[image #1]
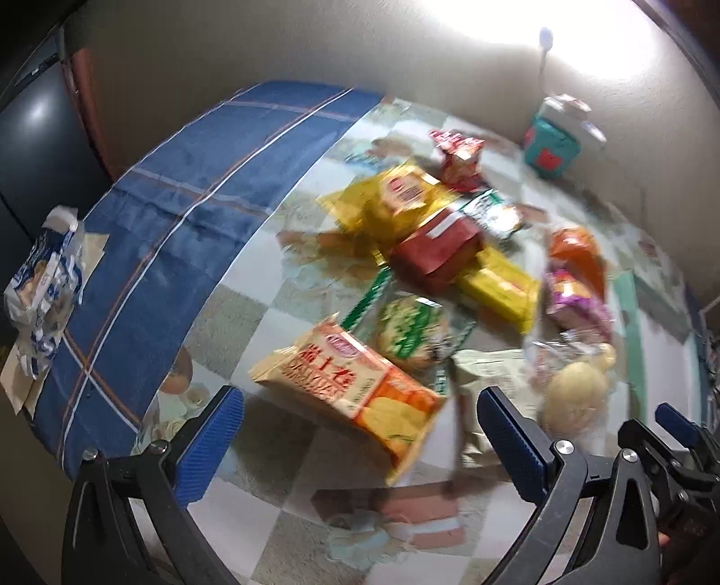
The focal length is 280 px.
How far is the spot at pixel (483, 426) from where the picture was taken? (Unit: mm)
102 millimeters.
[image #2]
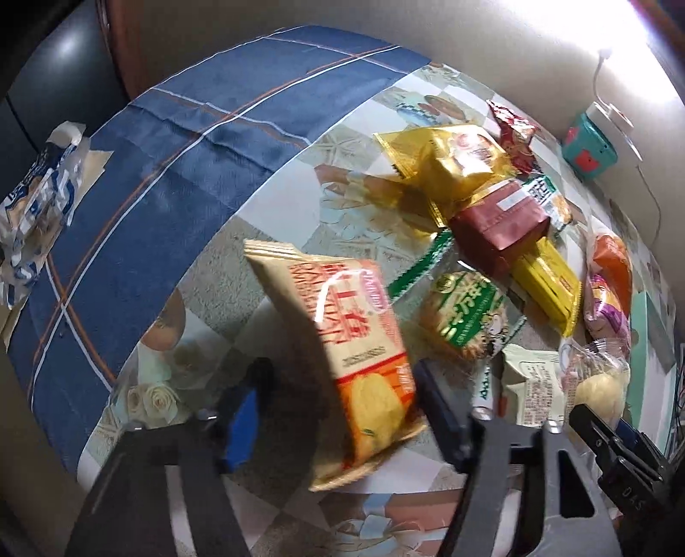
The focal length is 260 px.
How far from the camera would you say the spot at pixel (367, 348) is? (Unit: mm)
96 millimeters.
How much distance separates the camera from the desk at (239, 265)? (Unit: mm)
140 millimeters.
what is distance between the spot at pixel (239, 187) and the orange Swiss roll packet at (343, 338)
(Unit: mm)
129 millimeters.
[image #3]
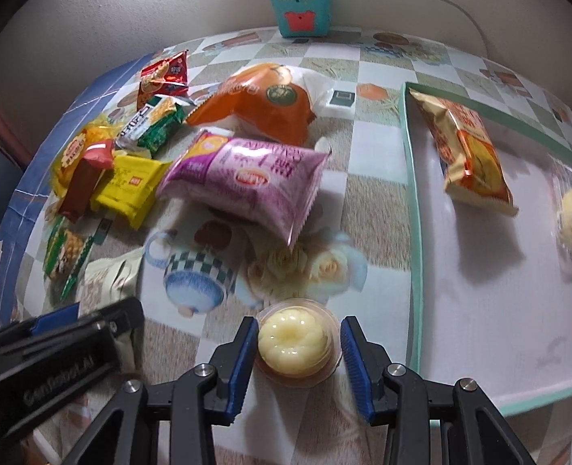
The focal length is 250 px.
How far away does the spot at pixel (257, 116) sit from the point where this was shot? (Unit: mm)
155 millimeters.
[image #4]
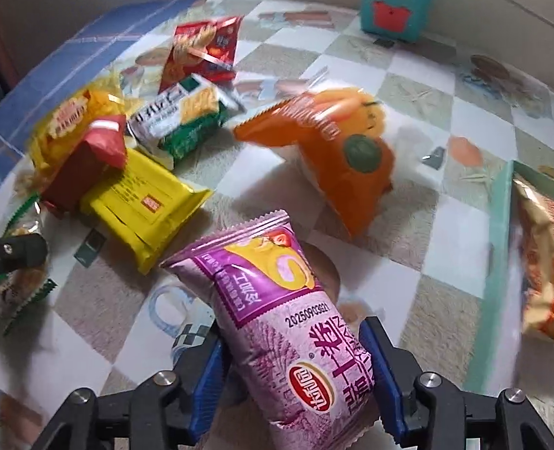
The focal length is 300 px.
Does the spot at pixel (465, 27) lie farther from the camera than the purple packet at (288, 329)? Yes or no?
Yes.
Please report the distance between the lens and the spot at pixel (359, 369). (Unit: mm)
89 millimeters.
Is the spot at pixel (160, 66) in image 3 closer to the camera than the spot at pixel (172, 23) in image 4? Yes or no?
Yes.
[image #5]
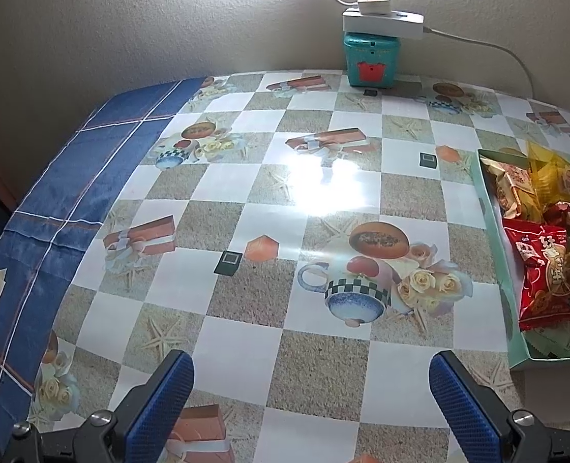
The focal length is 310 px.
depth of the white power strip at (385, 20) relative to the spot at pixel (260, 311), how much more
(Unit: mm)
110 millimeters.
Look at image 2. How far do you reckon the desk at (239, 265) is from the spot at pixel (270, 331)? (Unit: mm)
42 millimeters.
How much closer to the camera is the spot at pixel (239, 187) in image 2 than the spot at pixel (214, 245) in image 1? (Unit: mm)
60 millimeters.
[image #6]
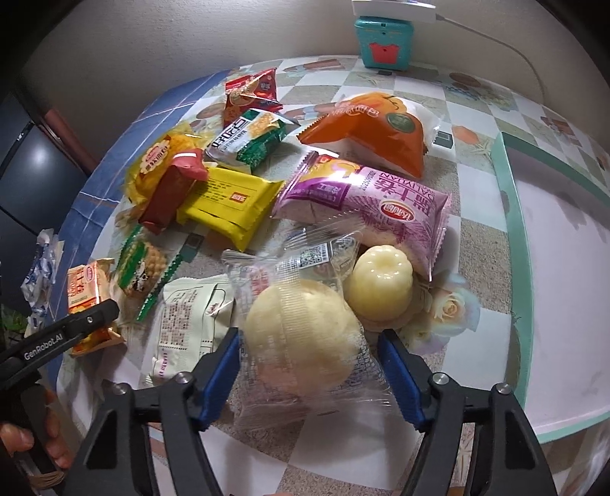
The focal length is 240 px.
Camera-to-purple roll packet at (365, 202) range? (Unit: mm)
116 millimeters.
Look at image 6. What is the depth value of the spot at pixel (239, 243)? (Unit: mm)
149 millimeters.
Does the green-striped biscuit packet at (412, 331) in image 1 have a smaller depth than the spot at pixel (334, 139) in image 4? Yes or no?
No.
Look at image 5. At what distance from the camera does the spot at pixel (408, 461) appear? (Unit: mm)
155 millimeters.
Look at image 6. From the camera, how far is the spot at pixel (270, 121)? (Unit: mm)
176 millimeters.
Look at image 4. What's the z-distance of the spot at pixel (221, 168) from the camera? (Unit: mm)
197 millimeters.
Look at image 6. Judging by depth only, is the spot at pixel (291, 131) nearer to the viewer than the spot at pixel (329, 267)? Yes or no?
No.
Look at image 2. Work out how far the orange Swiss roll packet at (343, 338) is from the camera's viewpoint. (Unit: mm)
93 millimeters.
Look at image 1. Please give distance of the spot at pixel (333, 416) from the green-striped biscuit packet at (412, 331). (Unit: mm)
76 millimeters.
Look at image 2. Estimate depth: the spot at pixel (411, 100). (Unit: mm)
226 millimeters.
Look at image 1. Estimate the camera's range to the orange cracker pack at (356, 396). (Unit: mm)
138 millimeters.
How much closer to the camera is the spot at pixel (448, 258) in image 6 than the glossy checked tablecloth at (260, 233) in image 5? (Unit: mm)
162 millimeters.
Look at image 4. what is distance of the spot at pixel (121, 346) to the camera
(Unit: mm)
143 millimeters.
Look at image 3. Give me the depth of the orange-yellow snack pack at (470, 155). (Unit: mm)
109 millimeters.
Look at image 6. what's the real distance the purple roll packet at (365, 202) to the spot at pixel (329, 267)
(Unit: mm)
39 millimeters.
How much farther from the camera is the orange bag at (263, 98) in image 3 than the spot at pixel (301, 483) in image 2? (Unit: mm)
43 millimeters.
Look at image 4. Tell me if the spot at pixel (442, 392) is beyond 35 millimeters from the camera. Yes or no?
Yes.
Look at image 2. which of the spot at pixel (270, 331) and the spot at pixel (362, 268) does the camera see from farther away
The spot at pixel (270, 331).
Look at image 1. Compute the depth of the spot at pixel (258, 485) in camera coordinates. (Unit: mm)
141 millimeters.
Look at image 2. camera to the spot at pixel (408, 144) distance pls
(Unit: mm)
149 millimeters.
